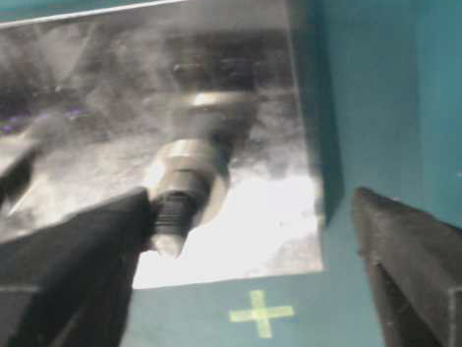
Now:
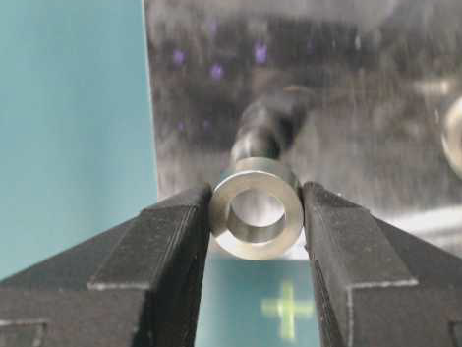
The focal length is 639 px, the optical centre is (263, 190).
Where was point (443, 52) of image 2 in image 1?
[150, 89]
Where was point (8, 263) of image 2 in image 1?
out of view
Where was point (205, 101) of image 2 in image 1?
out of view
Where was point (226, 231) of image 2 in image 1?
moved
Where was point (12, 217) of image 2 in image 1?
out of view
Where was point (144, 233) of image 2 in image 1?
on the gripper
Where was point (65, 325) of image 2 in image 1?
on the gripper
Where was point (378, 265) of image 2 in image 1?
on the gripper
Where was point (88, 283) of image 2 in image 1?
on the gripper
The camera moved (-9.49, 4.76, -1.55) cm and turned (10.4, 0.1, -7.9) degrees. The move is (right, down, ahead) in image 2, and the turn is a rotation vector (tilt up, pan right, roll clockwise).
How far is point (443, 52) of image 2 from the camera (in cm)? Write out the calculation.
Match in image 1: (150, 89)
Lens distortion: small
With the camera's turn undone = (150, 89) rotated by (-10.4, -0.1, 7.9) degrees = (157, 191)
Shift in x = 157 - 443 = -286 px
Pixels from centre = 157 - 263 = -106 px
Depth = (focal length * move right - pixels from centre * move ahead) / shift = (639 * (-9.49) - (-106) * (-1.55)) / (-286) = (-6064.11 - 164.3) / (-286) = -6228.41 / (-286) = 21.8 cm
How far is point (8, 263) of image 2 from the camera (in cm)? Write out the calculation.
Match in image 1: out of view, so can't triangulate
Estimated depth ~ 28.7 cm
